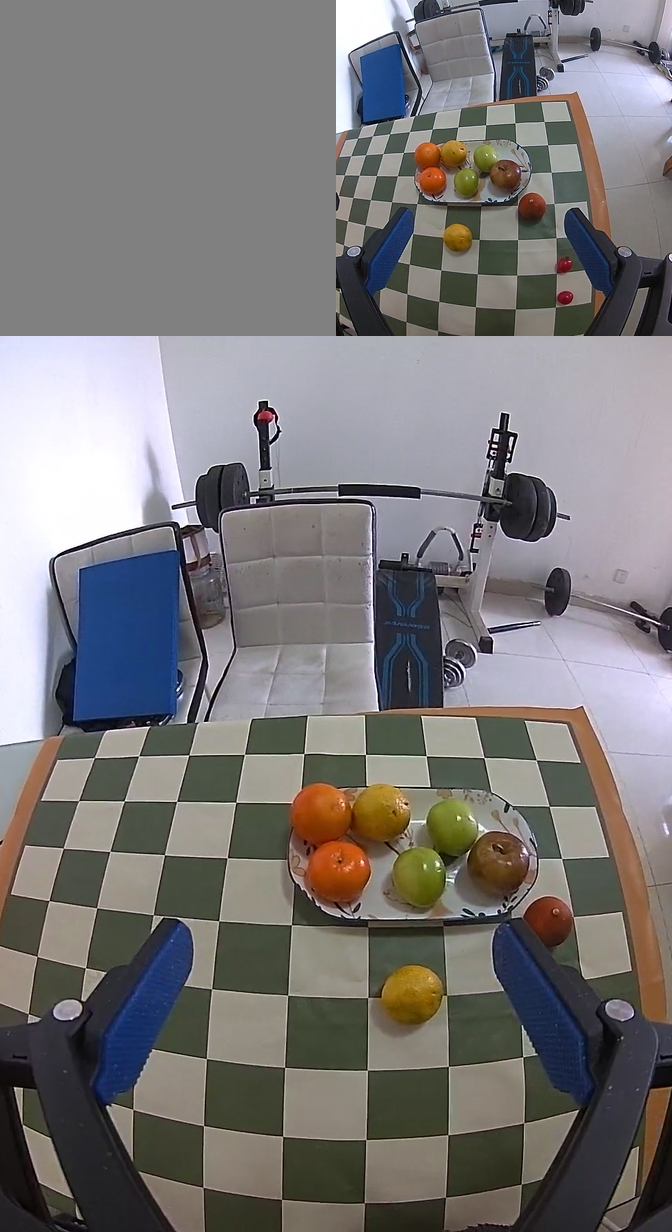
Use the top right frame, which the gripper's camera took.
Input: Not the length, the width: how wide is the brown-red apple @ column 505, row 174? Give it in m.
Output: 0.062 meters or so.
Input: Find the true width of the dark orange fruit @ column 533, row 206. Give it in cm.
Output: I'd put it at 5.3 centimeters.
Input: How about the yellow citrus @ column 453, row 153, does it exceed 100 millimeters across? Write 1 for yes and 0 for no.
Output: 0
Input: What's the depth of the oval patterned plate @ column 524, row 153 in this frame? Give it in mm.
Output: Roughly 440 millimeters.
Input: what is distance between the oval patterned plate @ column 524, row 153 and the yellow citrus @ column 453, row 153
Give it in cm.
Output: Somewhere around 15.5 centimeters.
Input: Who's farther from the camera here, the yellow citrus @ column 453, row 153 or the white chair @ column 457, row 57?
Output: The white chair is deeper.
